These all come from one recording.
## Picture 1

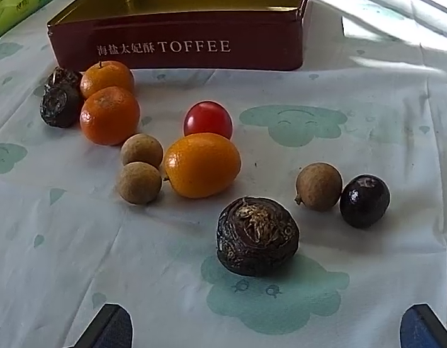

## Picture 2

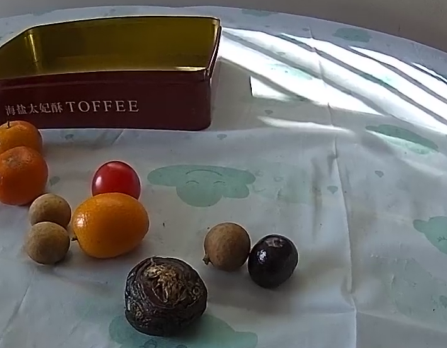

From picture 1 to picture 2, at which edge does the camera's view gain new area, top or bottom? top
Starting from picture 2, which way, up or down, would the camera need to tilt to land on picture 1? down
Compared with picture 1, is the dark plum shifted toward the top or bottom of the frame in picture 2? bottom
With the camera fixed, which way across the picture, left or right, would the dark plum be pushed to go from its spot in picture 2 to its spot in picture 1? right
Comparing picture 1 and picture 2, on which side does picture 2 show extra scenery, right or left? right
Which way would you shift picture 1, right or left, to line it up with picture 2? left
